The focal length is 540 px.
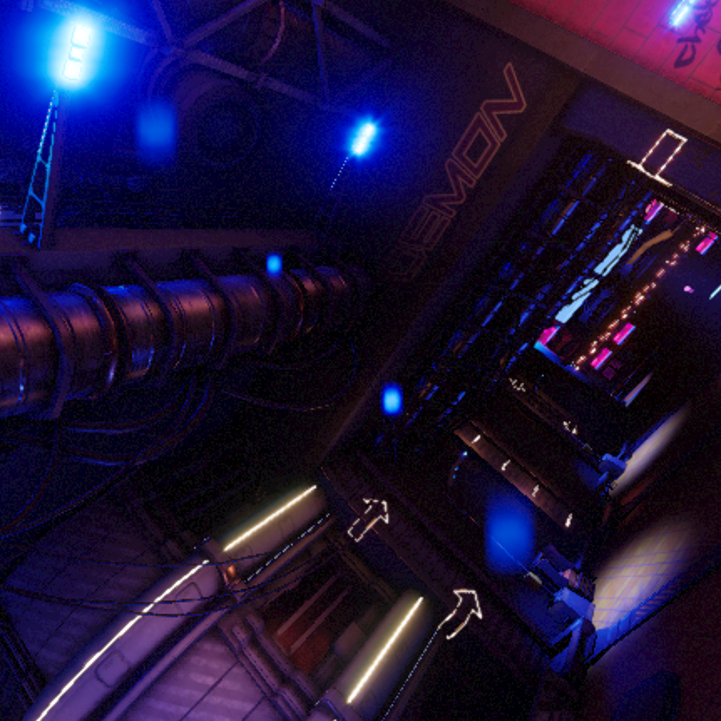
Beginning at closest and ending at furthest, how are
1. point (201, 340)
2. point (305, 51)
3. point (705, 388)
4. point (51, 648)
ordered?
point (201, 340), point (305, 51), point (51, 648), point (705, 388)

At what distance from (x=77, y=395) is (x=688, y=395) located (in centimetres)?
2989

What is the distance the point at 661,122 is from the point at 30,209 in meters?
12.5

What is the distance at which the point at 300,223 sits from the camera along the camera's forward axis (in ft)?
55.0

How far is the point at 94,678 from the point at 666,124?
57.2 ft

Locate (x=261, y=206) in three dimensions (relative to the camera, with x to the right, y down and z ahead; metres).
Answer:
(-3.36, -5.23, 17.52)

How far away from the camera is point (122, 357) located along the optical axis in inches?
326

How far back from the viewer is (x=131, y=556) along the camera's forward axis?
14.3 m

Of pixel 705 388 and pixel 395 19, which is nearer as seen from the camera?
pixel 395 19

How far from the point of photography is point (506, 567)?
20.4m

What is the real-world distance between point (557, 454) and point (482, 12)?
24.2 m

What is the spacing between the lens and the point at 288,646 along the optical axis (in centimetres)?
1493

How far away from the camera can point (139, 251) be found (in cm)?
939

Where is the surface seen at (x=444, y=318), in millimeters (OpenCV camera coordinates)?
(2683, -1434, 17688)

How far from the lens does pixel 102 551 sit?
46.4ft

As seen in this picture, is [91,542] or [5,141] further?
[91,542]

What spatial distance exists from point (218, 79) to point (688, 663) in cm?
1823

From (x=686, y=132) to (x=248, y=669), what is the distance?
51.9 feet

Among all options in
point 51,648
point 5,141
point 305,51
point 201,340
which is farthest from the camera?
point 51,648

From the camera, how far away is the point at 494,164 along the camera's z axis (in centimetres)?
1321

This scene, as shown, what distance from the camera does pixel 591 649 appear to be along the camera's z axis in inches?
628

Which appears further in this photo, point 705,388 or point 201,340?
point 705,388

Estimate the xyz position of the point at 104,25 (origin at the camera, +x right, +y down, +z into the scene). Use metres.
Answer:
(-4.05, -5.30, 7.84)
